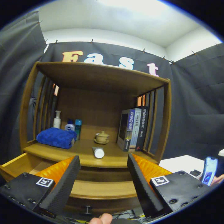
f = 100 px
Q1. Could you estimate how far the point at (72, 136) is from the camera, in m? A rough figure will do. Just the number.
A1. 0.53

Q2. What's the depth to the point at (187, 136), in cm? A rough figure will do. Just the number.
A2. 104

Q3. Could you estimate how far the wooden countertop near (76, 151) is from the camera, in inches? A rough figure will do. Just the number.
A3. 18

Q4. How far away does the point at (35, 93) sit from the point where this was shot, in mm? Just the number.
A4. 887

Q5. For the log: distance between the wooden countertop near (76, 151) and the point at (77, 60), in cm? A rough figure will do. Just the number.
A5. 103

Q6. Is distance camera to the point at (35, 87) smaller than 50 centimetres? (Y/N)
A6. N.

